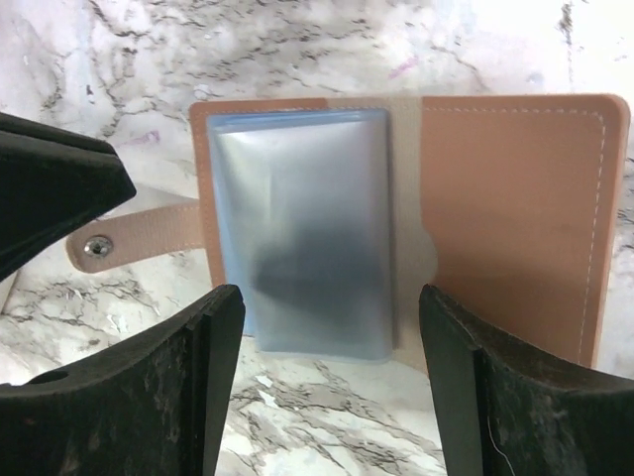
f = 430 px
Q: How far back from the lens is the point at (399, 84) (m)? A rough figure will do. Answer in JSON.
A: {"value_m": 0.15}
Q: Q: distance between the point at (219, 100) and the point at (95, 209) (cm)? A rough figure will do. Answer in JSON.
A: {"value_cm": 7}
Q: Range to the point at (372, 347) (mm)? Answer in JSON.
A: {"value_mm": 165}
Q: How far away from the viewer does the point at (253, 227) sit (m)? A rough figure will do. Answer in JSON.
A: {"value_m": 0.16}
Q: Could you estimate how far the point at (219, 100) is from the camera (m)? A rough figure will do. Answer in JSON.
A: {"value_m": 0.18}
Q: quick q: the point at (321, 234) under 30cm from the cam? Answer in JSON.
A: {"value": true}
